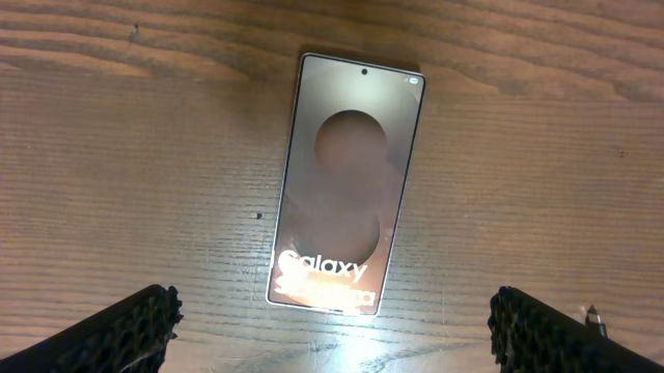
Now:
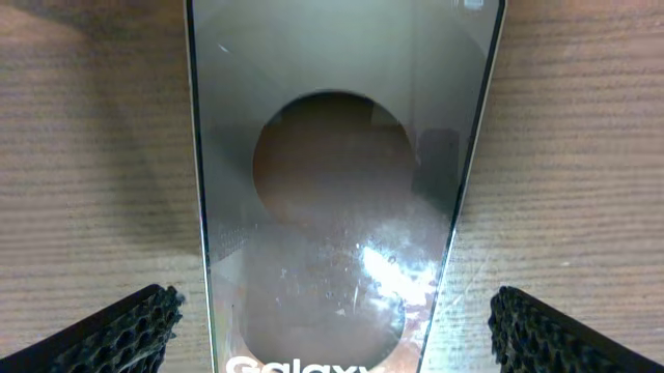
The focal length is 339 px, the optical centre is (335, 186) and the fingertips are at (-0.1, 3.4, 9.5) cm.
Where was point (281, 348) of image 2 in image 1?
[313, 246]
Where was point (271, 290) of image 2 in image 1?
[313, 209]
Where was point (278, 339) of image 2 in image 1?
[312, 239]
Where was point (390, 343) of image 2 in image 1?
[371, 248]
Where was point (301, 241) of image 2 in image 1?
[330, 183]
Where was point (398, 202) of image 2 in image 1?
[380, 165]
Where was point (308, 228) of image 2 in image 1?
[337, 174]
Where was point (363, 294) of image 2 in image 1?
[358, 217]
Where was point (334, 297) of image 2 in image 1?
[343, 217]
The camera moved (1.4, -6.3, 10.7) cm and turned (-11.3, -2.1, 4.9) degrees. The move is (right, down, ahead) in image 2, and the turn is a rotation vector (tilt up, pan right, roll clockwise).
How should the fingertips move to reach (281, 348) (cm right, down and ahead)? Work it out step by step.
Match in image 1: (313, 246)
Lens distortion: small
Corrected for the turn = (313, 246) rotated by (11.3, 2.1, -4.9) degrees = (328, 180)
Shift in y = 180 - 348 = -168 px
Pixels from centre = 180 - 186 = -6 px
Depth = (focal length * move down - pixels from centre * move ahead) / shift = (339 * (-6.3) - (-6) * 10.7) / (-168) = (-2135.7 - (-64.2)) / (-168) = -2071.5 / (-168) = 12.3 cm
Right of the camera = (x - centre x) * depth / focal length = (281 - 335) * 12.3 / 339 = -2.0 cm
Down from the camera = (y - centre y) * depth / focal length = (348 - 186) * 12.3 / 339 = 5.9 cm
From the fingertips = (right, down, depth) - fingertips = (-2.0, 5.9, 12.3) - (-0.1, 3.4, 9.5) = (-1.9, 2.5, 2.8) cm
Would closing now pinch that exact spot? no
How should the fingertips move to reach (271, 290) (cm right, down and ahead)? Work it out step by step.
Match in image 1: (313, 209)
Lens distortion: small
Corrected for the turn = (313, 209) rotated by (11.3, 2.1, -4.9) degrees = (325, 143)
Shift in y = 143 - 290 = -147 px
Pixels from centre = 143 - 186 = -43 px
Depth = (focal length * move down - pixels from centre * move ahead) / shift = (339 * (-6.3) - (-43) * 10.7) / (-147) = (-2135.7 - (-460.1)) / (-147) = -1675.6 / (-147) = 11.4 cm
Right of the camera = (x - centre x) * depth / focal length = (271 - 335) * 11.4 / 339 = -2.2 cm
Down from the camera = (y - centre y) * depth / focal length = (290 - 186) * 11.4 / 339 = 3.5 cm
From the fingertips = (right, down, depth) - fingertips = (-2.2, 3.5, 11.4) - (-0.1, 3.4, 9.5) = (-2.1, 0.1, 1.9) cm
Would closing now pinch that exact spot? no
